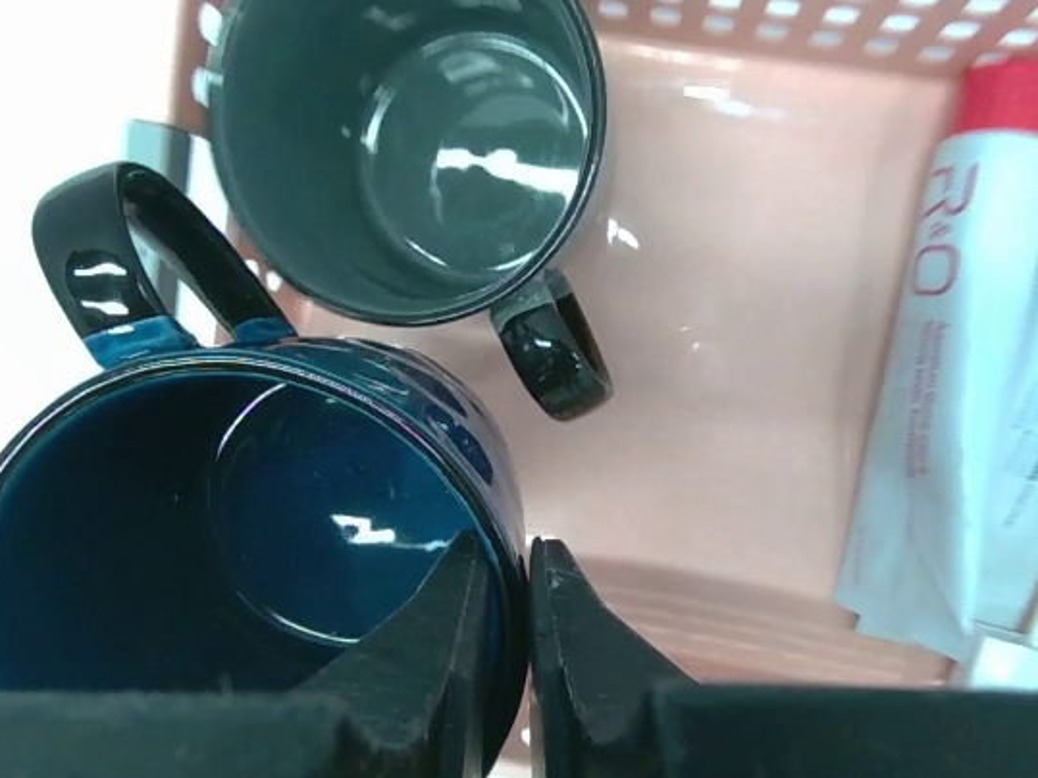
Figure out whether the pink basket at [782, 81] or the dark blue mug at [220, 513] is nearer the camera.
dark blue mug
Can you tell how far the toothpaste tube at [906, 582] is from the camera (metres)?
0.245
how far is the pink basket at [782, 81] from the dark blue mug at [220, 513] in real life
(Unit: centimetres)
20.2
